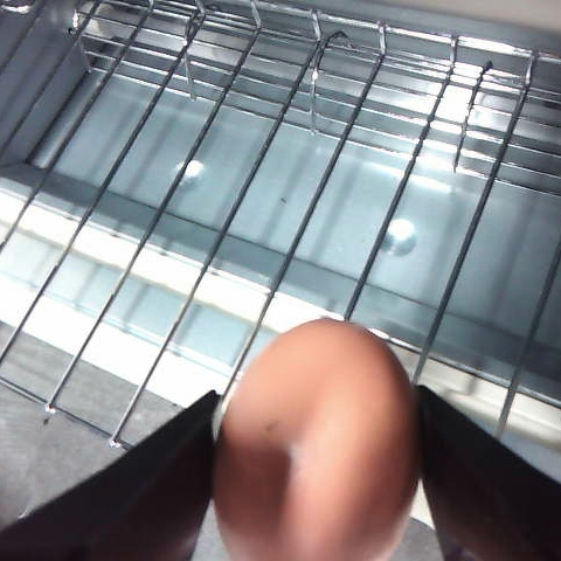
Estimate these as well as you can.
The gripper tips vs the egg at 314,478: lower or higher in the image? Higher.
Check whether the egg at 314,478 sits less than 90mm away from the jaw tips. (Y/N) Y.
